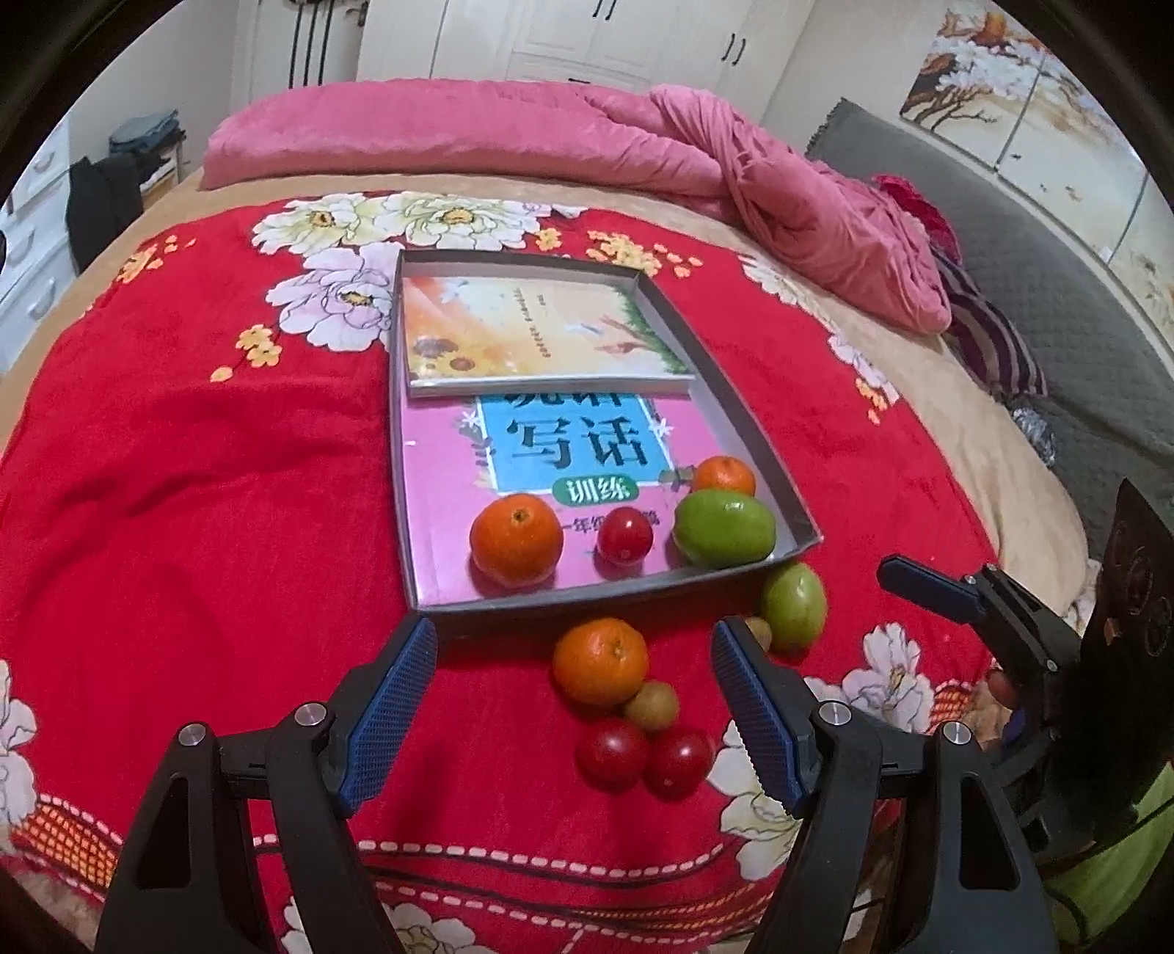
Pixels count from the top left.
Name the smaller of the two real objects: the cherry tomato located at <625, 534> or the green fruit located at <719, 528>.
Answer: The cherry tomato
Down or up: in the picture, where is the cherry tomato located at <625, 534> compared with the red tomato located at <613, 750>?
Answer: Up
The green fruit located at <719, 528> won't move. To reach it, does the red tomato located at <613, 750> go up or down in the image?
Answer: Up
